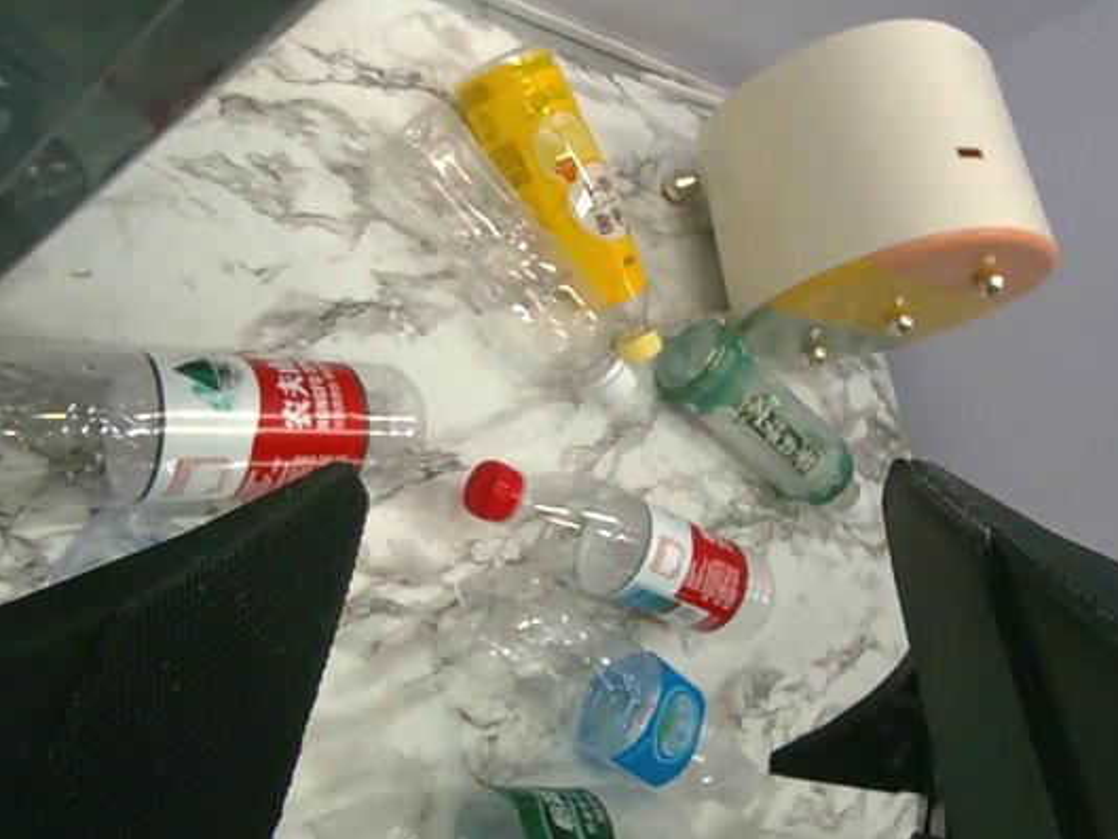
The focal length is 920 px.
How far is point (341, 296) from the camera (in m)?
0.503
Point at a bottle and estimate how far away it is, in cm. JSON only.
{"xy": [654, 565], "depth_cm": 53.4}
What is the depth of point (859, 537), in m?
0.820
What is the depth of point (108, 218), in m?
0.425
